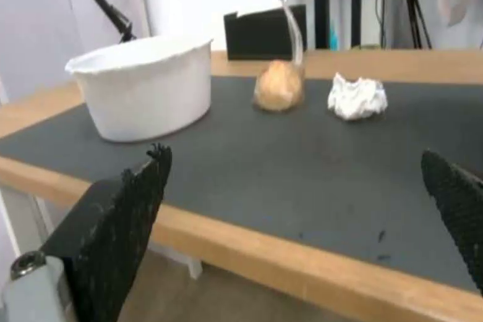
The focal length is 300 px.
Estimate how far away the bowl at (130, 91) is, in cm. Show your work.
Actual size ≈ 19.1 cm
Endpoints: (85, 101), (210, 74)
Size in the image = √((210 - 85)² + (101 - 74)²) = 128 px
Depth = focal length · actual size / size in the image = 300 · 19.1 / 128 = 44.8 cm
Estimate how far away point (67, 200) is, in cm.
37.9
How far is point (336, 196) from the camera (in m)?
0.310
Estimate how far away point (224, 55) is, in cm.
98.6
